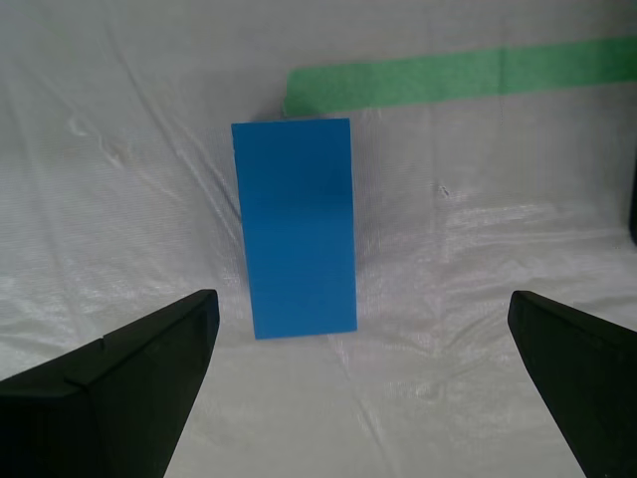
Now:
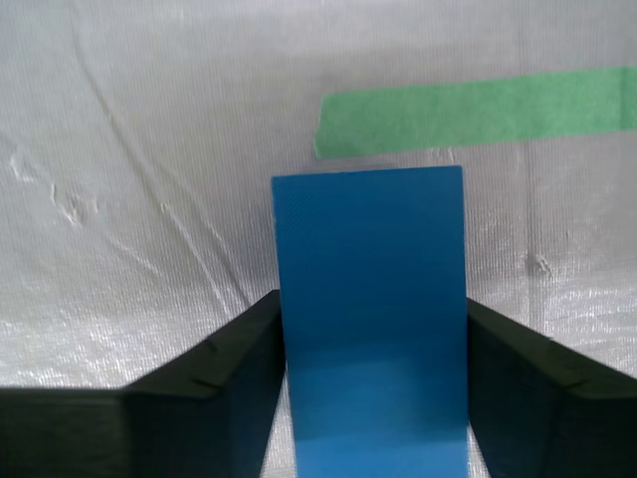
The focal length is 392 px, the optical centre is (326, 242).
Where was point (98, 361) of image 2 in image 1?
[139, 261]
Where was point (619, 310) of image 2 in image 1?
[498, 222]
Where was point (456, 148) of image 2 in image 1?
[383, 108]
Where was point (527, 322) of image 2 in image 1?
[432, 231]
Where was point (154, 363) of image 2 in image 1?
[178, 262]
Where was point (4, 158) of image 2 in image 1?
[65, 120]
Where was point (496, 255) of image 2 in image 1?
[411, 184]
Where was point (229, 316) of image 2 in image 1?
[228, 228]
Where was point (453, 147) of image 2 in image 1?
[381, 107]
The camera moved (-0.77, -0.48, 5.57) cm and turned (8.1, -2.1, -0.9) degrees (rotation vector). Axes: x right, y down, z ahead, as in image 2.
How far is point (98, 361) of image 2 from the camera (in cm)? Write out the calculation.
In image 1: (139, 261)
Lens distortion: small
Corrected for the turn = (139, 261) rotated by (-8.1, 2.1, 0.9) degrees = (153, 314)
Shift in x = 153 - 98 = 55 px
Pixels from centre = 153 - 326 = -173 px
Depth = (focal length * move right - pixels from centre * move ahead) / shift = (392 * (-0.77) - (-173) * 5.57) / 55 = (-301.84 - (-963.61)) / 55 = 661.77 / 55 = 12.0 cm
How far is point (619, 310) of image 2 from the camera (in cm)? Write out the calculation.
In image 1: (498, 222)
Lens distortion: small
Corrected for the turn = (498, 222) rotated by (-8.1, 2.1, 0.9) degrees = (516, 281)
Shift in x = 516 - 619 = -103 px
Pixels from centre = 516 - 326 = 190 px
Depth = (focal length * move right - pixels from centre * move ahead) / shift = (392 * (-0.77) - 190 * 5.57) / (-103) = (-301.84 - 1058.3) / (-103) = -1360.14 / (-103) = 13.2 cm
